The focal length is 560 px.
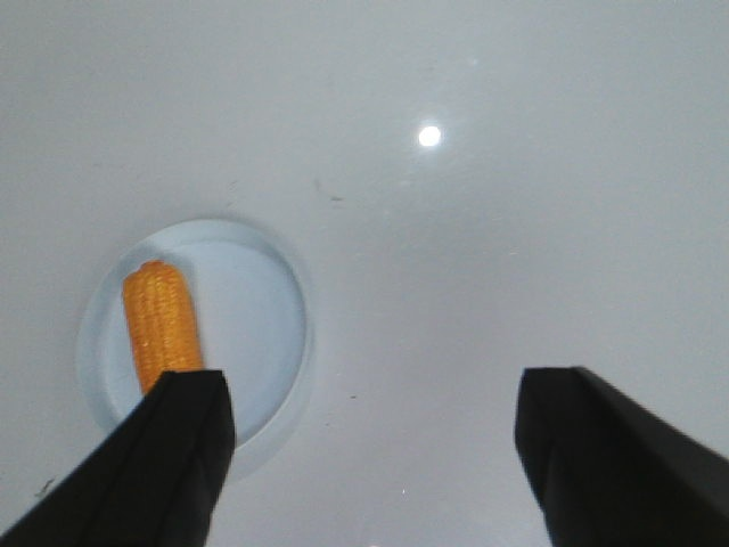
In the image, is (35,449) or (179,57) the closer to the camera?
(35,449)

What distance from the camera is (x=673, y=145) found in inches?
16.97

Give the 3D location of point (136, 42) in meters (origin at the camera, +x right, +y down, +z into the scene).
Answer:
(-0.210, -0.203, 0.528)

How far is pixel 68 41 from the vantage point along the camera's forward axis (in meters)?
0.540

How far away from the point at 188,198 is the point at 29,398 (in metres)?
0.202

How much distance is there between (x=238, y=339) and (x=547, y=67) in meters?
0.331

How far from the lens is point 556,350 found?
0.403m

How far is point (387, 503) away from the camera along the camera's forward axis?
39.0 cm

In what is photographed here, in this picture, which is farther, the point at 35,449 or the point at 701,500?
the point at 35,449

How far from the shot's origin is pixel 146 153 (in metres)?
0.495

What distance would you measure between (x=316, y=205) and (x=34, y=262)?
0.246m

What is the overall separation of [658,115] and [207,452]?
17.84 inches

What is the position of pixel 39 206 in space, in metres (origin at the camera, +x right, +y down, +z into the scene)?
(-0.281, -0.047, 0.495)

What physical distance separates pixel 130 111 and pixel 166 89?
0.125 ft

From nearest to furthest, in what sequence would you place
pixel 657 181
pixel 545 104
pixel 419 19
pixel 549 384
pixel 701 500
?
pixel 701 500 < pixel 549 384 < pixel 657 181 < pixel 545 104 < pixel 419 19

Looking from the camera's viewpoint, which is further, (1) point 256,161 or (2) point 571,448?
(1) point 256,161

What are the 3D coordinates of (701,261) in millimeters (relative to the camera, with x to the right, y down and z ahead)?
(244, 1, 405)

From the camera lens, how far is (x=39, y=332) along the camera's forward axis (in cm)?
46.3

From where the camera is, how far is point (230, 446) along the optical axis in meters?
0.109

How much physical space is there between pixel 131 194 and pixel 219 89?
0.120 meters

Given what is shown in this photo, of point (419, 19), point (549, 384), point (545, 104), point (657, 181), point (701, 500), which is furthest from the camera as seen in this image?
point (419, 19)

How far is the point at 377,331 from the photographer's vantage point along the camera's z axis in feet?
1.389

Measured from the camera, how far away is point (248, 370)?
0.428 meters
